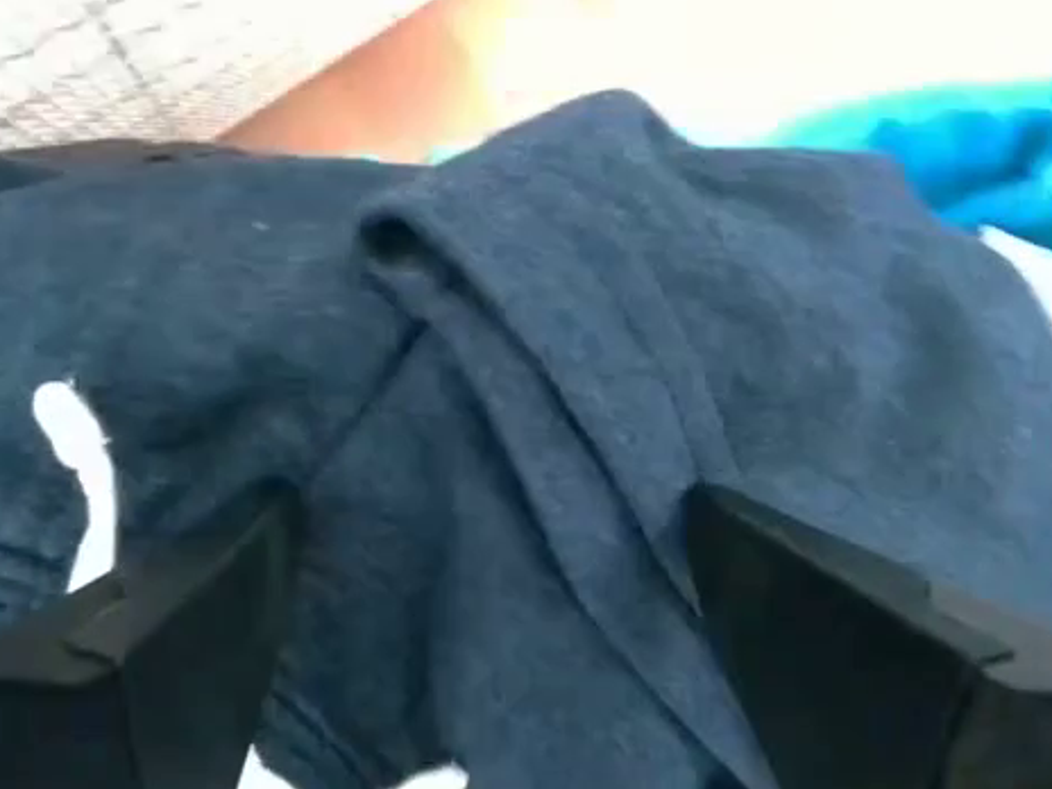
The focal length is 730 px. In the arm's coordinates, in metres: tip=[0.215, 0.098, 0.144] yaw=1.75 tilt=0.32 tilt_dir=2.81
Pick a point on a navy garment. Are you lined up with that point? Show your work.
Navy garment: at (606, 314)
Where the gripper would land: (501, 513)
Error right in the picture ≈ 0.013 m
Error up in the picture ≈ 0.030 m
Picture right, in the arm's axes = (cos(yaw), sin(yaw)) = (cos(1.75), sin(1.75)) = (-0.178, 0.984)
Picture up, in the arm's axes = (-sin(yaw), cos(yaw)) = (-0.984, -0.178)
Move = error right × picture right + error up × picture up = 0.013 × (-0.178, 0.984) + 0.030 × (-0.984, -0.178) = (-0.032, 0.007) m
New position = tip + move = (0.215, 0.098) + (-0.032, 0.007) = (0.183, 0.105) m
Distance to move = √((-0.032)² + 0.007²) = 0.033 m
Lined up (within 0.02 m)? 0.033 ≥ 0.02, so no
